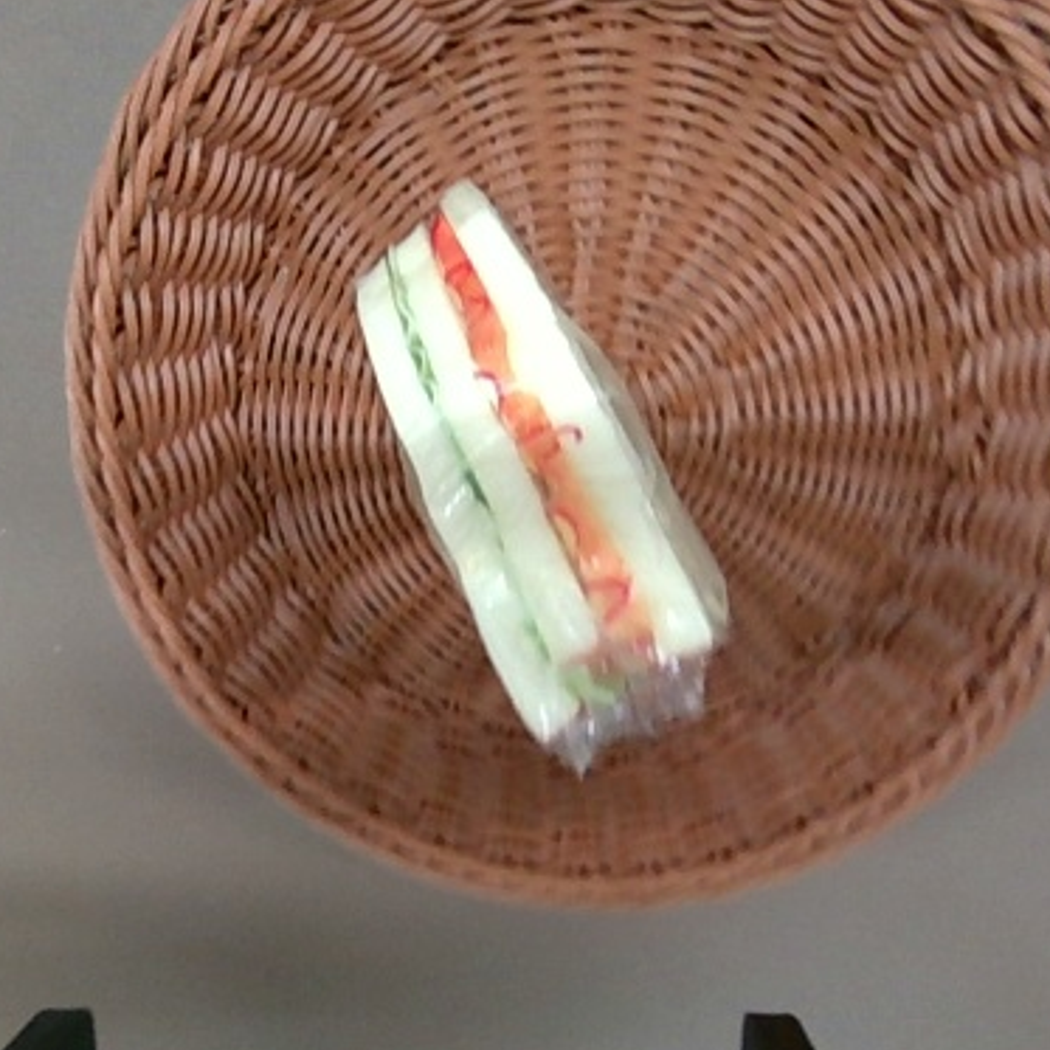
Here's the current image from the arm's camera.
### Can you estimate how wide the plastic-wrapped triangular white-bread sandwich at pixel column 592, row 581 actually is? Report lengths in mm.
56 millimeters.

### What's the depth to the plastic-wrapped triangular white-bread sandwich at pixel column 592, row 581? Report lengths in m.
0.244 meters.

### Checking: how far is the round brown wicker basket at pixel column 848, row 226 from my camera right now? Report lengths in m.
0.307 meters.

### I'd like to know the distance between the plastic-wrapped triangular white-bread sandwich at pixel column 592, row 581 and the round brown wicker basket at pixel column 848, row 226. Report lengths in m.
0.146 meters.

